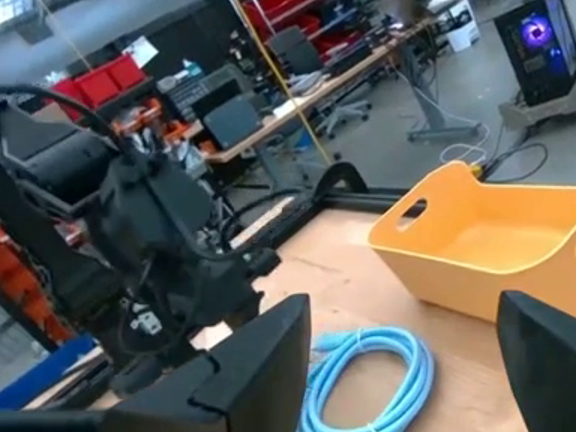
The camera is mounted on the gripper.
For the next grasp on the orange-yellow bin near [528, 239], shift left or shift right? Confirmed: right.
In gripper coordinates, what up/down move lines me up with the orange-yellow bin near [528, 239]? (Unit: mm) The gripper should go 118 millimeters down.
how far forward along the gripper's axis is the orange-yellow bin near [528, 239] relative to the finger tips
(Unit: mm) 334 millimeters more.
